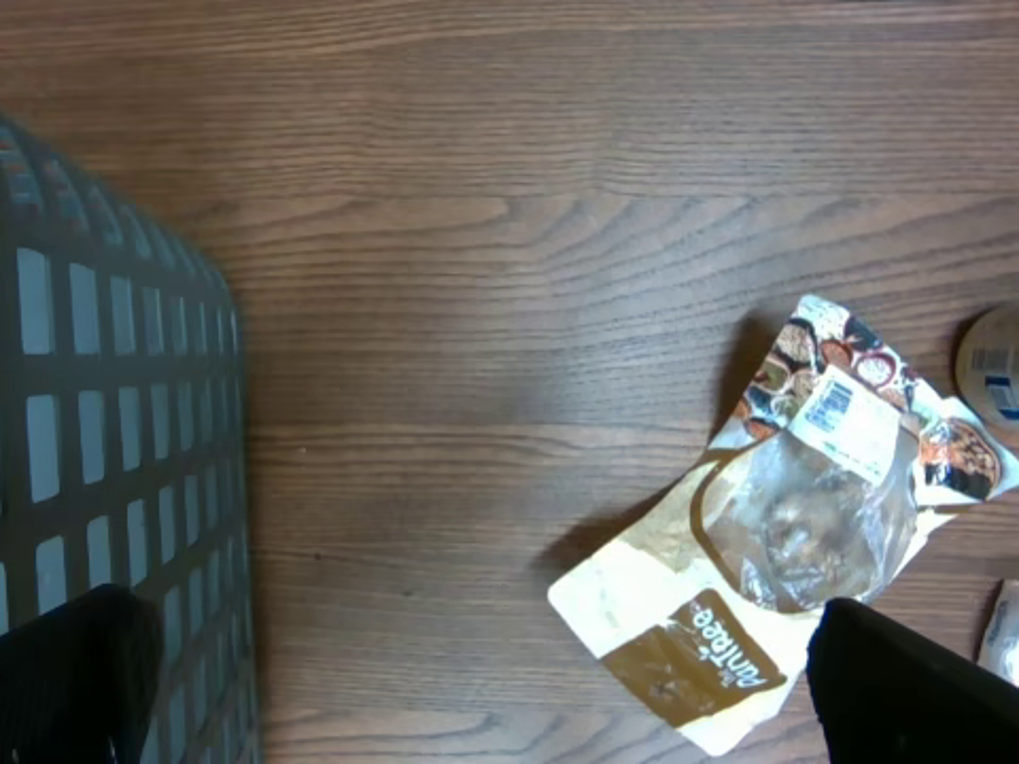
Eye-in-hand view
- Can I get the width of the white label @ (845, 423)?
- approximately 50 mm
